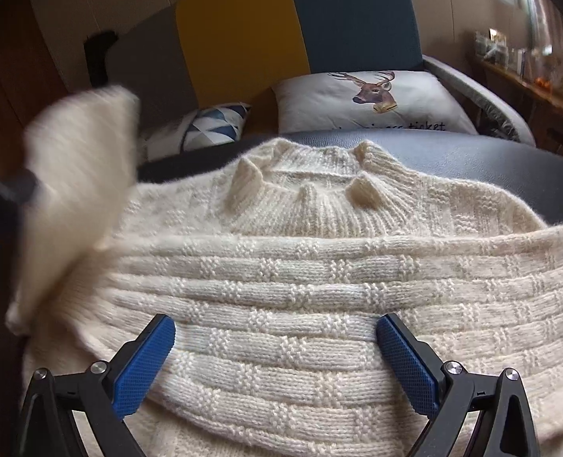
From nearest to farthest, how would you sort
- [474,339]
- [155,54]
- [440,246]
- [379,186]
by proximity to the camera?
[474,339] → [440,246] → [379,186] → [155,54]

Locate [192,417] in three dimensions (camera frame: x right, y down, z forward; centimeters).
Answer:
(-4.3, 9.2, 8.6)

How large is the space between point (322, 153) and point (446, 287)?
143 mm

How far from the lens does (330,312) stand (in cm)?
11.7

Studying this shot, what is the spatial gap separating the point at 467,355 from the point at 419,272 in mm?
54

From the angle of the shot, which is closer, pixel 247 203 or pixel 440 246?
pixel 440 246

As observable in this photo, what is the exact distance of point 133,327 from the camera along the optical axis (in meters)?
0.124

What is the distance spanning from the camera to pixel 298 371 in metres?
0.098

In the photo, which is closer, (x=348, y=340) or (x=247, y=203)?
(x=348, y=340)

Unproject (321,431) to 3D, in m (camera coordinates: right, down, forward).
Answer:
(0.018, 0.087, 0.076)

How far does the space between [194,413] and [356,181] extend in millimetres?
172

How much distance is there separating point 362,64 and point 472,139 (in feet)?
1.650

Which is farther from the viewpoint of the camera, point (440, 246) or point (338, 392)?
point (440, 246)

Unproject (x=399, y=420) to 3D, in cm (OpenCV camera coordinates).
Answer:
(5.3, 8.2, 7.2)

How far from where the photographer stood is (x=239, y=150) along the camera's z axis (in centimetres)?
27.4

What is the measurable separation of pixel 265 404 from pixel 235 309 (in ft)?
0.173

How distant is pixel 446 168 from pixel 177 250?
0.256 meters

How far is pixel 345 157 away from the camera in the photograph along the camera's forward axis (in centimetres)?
18.9

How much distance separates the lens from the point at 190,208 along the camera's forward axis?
18.7 centimetres

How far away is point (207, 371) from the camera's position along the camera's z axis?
10.3cm

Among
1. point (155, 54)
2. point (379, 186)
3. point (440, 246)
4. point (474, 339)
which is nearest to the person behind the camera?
point (474, 339)

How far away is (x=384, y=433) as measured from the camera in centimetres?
7.0

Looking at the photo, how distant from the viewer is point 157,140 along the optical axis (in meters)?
0.576
